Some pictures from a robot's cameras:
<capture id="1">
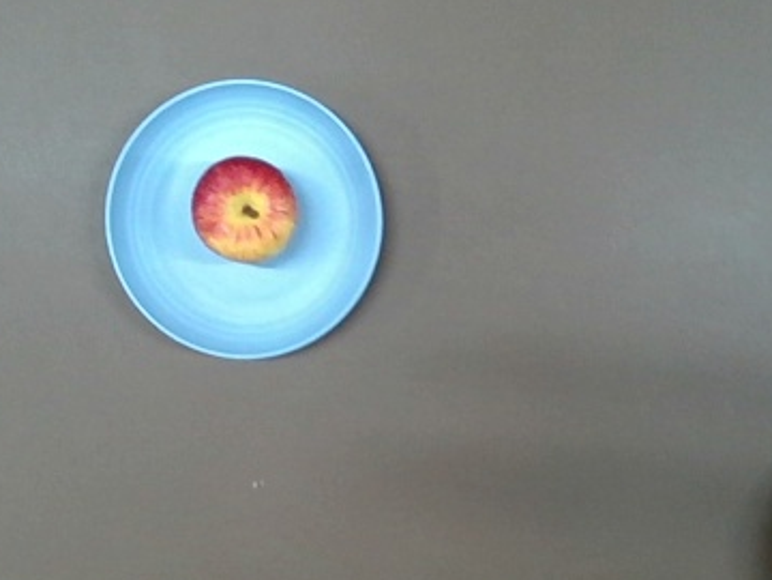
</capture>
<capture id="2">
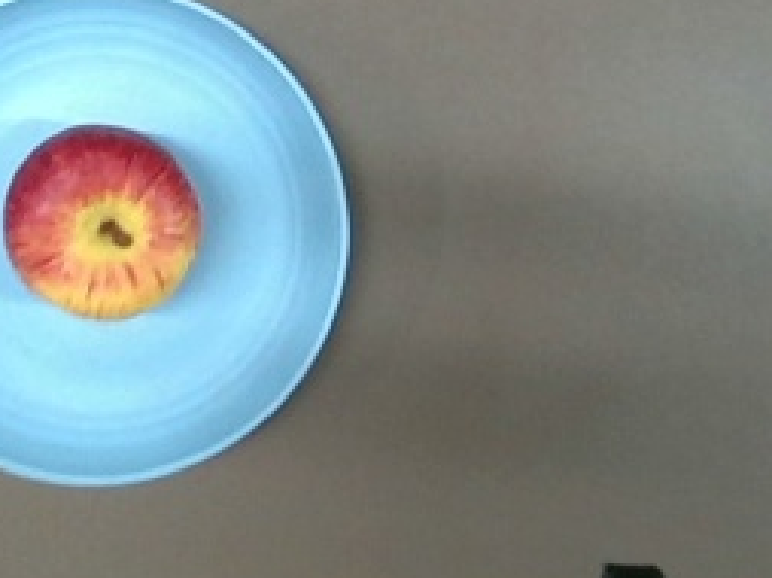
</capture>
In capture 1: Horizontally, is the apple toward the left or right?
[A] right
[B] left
B
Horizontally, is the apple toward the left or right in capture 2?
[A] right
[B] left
B
